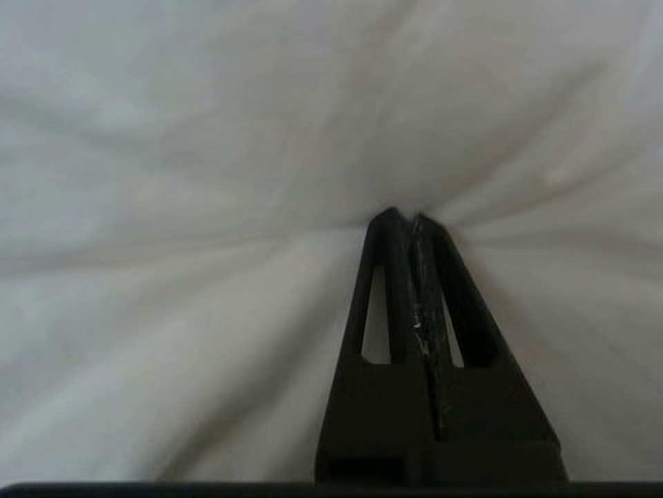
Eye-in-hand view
Could you estimate how far pixel <97, 97> is from the camera?

15.7 cm

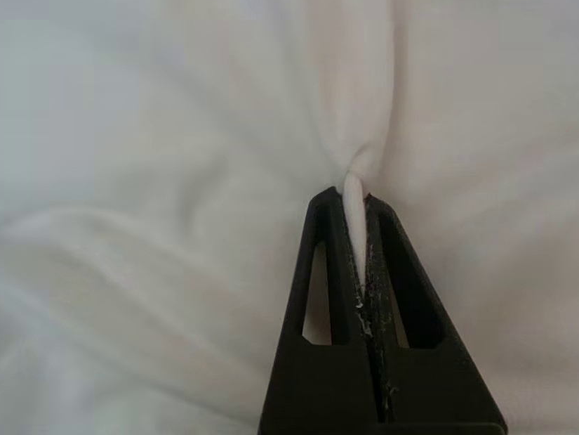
Could you estimate how far pixel <340, 34> is from the camera?

14.5 cm

